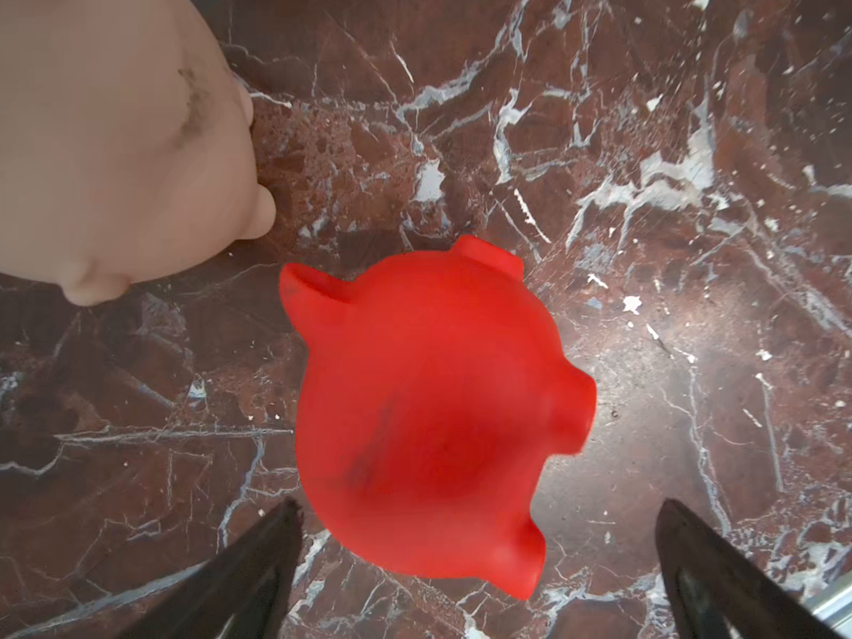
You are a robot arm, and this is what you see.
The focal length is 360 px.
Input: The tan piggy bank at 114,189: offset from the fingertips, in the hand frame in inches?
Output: Roughly 4.4 in left, 2.8 in up and 2.1 in forward.
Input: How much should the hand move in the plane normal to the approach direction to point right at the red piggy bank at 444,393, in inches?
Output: The in-plane displacement from the gripper axis to the red piggy bank at 444,393 amounts to 0.4 in left and 0.9 in up.
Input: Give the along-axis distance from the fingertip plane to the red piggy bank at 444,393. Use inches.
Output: 0.9 in.
